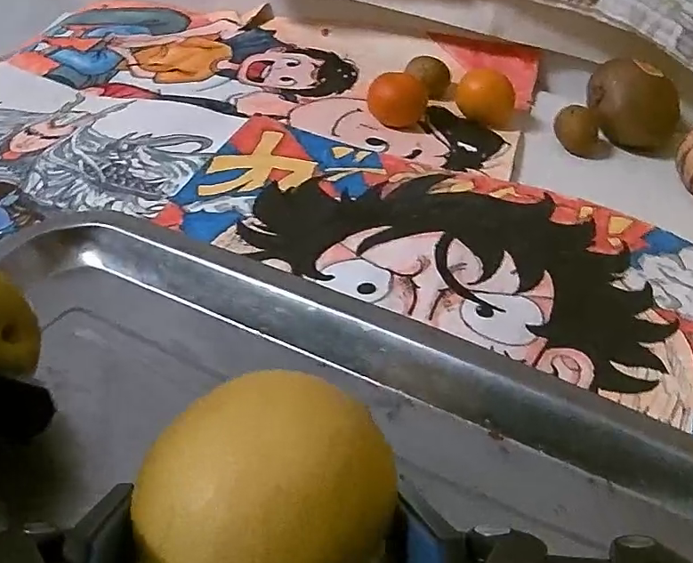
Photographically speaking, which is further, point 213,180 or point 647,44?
point 647,44

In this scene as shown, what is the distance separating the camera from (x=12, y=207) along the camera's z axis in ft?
0.912

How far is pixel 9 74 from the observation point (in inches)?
15.26

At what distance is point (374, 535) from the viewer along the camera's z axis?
11.8 cm

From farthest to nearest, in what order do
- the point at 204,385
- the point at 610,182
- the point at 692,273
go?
the point at 610,182 → the point at 692,273 → the point at 204,385

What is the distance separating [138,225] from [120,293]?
0.104 ft

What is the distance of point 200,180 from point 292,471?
0.217 meters

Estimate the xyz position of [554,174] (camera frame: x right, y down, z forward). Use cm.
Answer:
(11.4, -5.9, 34.8)

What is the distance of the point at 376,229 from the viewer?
28.5cm

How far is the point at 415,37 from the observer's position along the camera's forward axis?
448 millimetres

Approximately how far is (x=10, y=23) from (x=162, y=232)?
468 mm

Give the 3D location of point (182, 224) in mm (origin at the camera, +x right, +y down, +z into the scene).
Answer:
(-70, -25, 280)

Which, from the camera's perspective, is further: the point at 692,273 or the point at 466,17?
the point at 466,17

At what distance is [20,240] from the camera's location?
0.810 ft

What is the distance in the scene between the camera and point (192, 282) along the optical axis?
240 millimetres

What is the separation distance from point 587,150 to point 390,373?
22.2cm

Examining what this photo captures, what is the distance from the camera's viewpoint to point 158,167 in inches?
12.52

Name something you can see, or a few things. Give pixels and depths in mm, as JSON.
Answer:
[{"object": "tray floor", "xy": [465, 470], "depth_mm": 187}, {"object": "yellow lemon", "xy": [262, 499], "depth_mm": 109}]
